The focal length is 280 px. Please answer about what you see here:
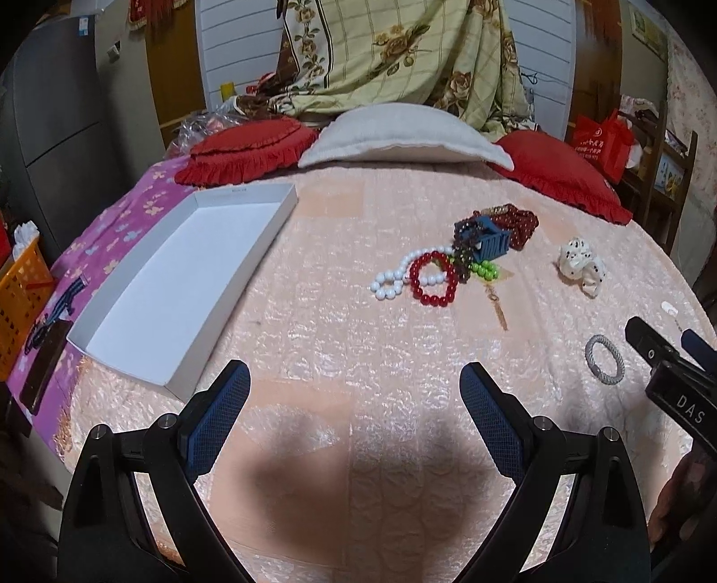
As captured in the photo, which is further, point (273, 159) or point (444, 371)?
point (273, 159)

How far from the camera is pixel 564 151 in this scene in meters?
0.454

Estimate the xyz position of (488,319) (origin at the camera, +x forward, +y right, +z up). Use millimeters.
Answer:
(240, 127, -25)

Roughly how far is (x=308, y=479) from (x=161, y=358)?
177 mm

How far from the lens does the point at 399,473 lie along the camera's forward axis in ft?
0.495

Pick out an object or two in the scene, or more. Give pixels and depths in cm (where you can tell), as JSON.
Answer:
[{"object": "shallow white cardboard box", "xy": [179, 287], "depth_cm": 27.8}, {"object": "white bead bracelet", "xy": [395, 278]}, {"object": "red bead bracelet", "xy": [435, 280]}, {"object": "dark red scrunchie", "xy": [520, 222], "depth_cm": 31.1}, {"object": "peach quilted bedspread", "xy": [314, 323], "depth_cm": 24.3}, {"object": "white spotted scrunchie", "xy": [583, 269], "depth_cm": 24.4}]

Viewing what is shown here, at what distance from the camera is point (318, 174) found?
0.487 m

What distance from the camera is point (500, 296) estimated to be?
0.260 metres

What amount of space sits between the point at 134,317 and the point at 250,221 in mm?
212

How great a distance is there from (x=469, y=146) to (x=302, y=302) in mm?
431

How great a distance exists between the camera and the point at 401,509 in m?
0.133

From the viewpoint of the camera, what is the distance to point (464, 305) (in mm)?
253

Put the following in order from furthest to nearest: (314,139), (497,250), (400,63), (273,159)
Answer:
(400,63) > (314,139) > (273,159) > (497,250)

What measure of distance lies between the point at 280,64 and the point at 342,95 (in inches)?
11.09

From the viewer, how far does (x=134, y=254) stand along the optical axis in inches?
11.78

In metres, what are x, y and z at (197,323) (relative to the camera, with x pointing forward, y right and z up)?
(0.242, -0.157, -0.030)

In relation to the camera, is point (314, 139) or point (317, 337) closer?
point (317, 337)

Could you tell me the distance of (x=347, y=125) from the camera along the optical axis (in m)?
0.493
